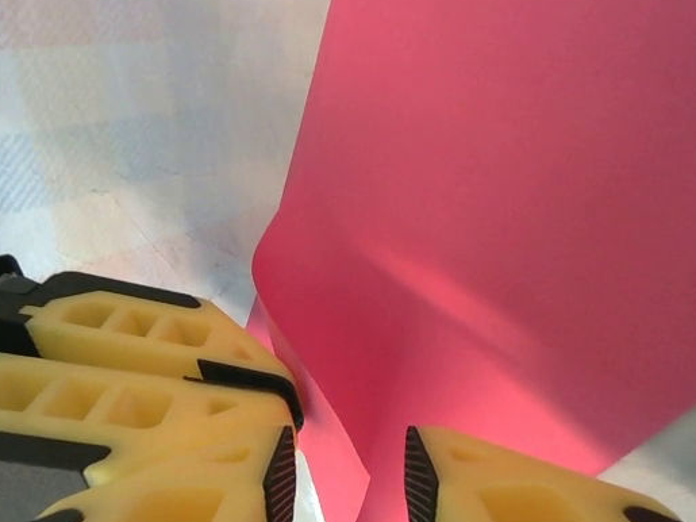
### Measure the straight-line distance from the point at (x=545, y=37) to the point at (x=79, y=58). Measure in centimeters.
21 centimeters

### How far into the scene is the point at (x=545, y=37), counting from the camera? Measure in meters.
0.08 meters

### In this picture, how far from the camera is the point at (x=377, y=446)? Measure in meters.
0.15 meters

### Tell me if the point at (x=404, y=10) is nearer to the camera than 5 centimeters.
no

